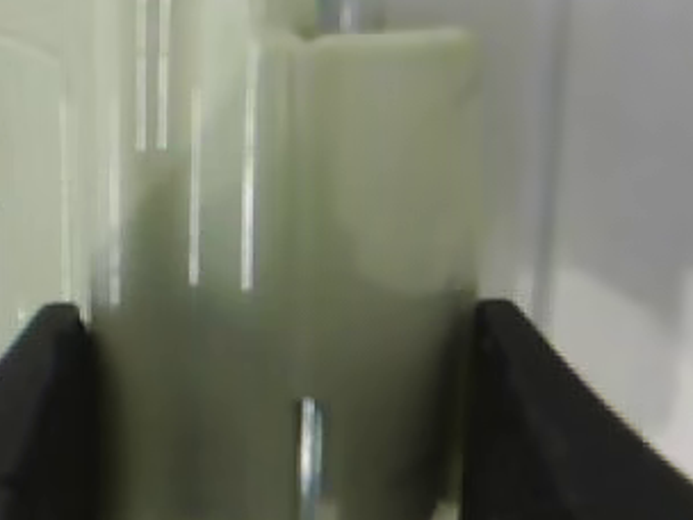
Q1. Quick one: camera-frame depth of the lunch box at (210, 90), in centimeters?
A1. 9.4 centimetres

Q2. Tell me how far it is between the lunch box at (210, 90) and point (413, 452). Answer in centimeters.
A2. 3.8 centimetres

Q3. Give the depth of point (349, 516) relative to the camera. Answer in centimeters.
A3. 10.2 centimetres

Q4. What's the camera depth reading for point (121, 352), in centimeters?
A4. 10.6 centimetres

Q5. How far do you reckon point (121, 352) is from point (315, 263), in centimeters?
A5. 2.4 centimetres

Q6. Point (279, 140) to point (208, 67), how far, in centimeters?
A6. 1.0 centimetres

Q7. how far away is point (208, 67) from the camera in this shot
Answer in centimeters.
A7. 9.4 centimetres

